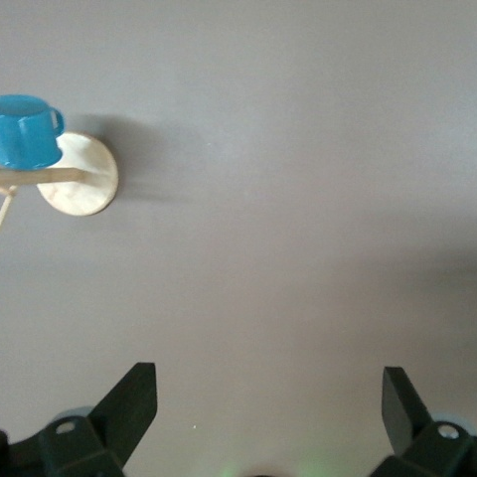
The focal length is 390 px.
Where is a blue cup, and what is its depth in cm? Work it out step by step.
Position in the image: (25, 126)
Edges: (25, 95), (25, 169)
Span in pixels = 169 - 95 = 74 px
Physical span ~ 9.0 cm
Distance = focal length * physical span / span in pixels = 390 * 9.0 / 74 = 47.4 cm
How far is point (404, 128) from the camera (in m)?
0.587
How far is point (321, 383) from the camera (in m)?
0.675
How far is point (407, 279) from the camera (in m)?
0.634
